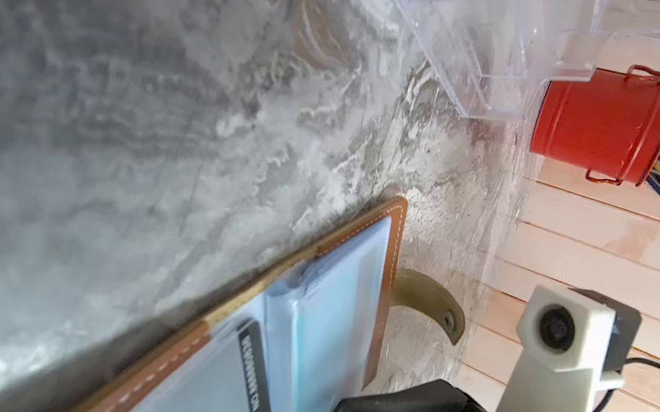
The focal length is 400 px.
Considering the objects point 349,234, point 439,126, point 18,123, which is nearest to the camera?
point 18,123

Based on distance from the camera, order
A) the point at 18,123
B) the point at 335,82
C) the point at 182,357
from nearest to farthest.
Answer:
the point at 18,123 < the point at 182,357 < the point at 335,82

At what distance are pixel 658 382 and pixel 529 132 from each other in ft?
1.516

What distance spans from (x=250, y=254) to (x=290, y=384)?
45mm

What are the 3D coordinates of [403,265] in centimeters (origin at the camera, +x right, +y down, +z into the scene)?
(4.0, 3.1, 21.2)

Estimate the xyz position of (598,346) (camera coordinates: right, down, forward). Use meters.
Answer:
(0.117, 0.056, 0.154)

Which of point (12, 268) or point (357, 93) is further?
point (357, 93)

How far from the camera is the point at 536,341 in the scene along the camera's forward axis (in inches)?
6.75

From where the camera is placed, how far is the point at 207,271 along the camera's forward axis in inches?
3.89

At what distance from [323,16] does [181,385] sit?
0.089 meters

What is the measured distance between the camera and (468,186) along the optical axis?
10.54 inches

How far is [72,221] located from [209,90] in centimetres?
3.3

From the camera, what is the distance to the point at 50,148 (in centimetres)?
6.8

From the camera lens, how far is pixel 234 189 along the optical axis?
9.9cm

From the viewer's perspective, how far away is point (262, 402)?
12.0cm

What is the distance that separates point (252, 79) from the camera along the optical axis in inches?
3.74

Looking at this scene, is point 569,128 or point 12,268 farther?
point 569,128

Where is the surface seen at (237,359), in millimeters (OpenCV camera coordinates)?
(-24, 39, 107)

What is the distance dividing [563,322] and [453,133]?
104mm

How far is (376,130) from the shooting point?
145 millimetres

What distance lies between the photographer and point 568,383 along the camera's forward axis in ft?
0.534

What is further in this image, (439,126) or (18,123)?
(439,126)

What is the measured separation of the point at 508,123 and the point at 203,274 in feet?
0.917
